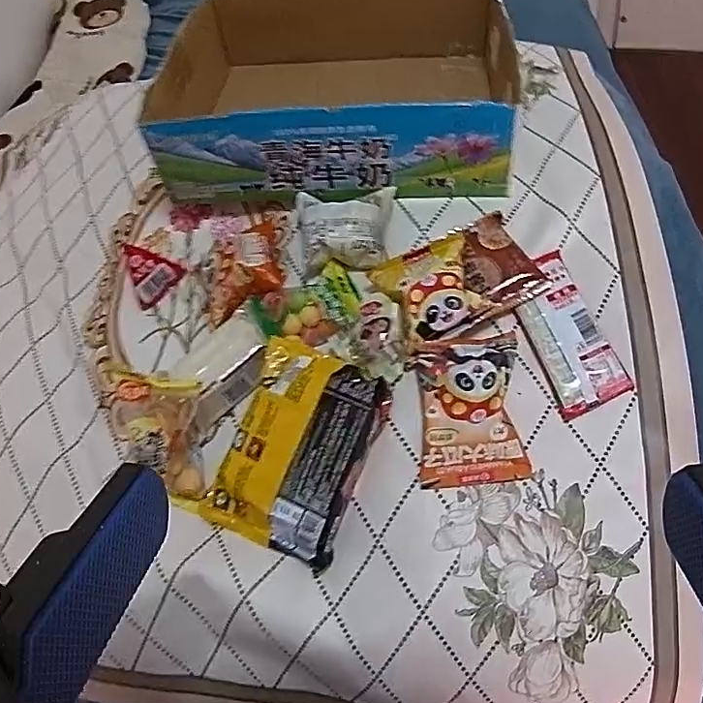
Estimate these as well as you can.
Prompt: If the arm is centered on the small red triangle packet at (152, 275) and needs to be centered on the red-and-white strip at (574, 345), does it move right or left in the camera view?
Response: right

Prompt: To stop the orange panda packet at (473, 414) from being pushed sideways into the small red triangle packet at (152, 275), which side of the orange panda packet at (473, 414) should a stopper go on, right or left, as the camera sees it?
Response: left

